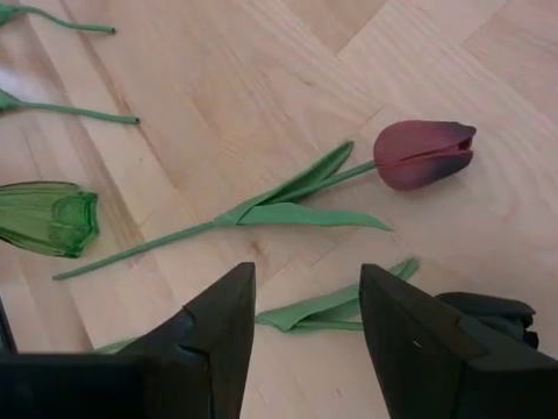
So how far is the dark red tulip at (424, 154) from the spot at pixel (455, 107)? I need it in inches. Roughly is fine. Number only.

2

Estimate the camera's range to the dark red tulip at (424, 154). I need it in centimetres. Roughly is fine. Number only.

17

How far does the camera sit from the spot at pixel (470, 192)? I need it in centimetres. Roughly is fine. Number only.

19

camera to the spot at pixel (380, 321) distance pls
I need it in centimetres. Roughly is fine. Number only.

9

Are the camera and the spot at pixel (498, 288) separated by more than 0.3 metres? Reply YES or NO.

NO

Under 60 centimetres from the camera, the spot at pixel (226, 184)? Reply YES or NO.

YES

